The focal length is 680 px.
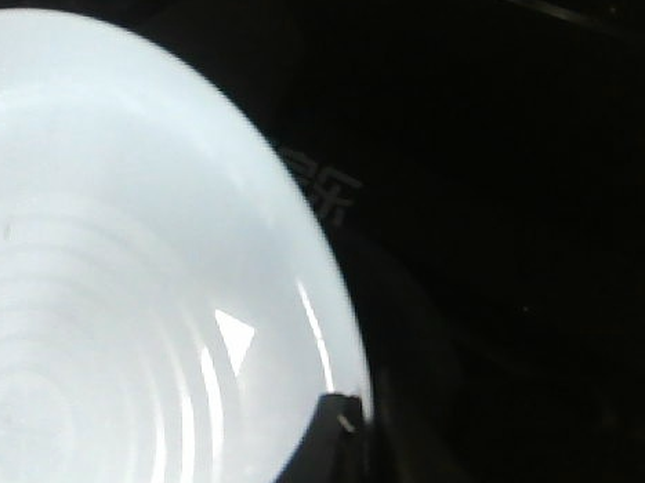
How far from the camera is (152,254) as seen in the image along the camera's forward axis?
0.479 feet

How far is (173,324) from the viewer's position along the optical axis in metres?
0.143

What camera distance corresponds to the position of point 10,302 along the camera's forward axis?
0.149 meters

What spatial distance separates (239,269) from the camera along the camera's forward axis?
0.456 feet

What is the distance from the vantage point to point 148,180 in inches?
5.67

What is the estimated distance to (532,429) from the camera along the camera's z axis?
6.68 inches

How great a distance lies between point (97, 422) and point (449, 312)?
92mm

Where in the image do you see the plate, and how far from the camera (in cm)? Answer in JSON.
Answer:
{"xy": [82, 329], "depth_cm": 14.6}

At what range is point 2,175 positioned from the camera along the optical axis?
149mm

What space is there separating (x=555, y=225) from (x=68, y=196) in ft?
0.397

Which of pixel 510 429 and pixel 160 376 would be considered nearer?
pixel 160 376

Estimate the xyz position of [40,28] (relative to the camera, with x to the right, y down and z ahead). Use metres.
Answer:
(-0.055, -0.041, 0.137)

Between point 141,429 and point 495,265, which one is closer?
point 141,429

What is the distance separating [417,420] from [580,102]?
0.400 ft

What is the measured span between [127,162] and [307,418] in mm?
64

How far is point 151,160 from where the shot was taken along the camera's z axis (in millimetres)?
143

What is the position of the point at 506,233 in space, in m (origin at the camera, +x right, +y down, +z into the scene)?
(0.050, -0.002, 0.184)

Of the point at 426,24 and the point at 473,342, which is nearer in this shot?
the point at 473,342
